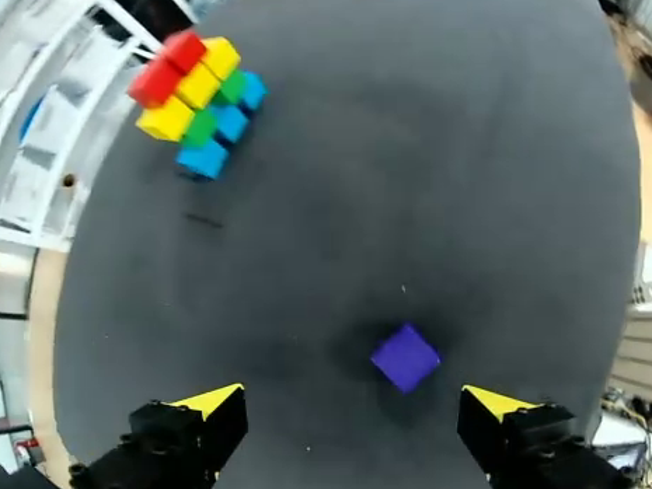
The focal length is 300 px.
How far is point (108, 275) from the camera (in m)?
0.270
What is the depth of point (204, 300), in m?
0.230
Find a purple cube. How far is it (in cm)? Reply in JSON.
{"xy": [404, 357], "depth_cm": 16.3}
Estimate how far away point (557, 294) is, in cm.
17.3
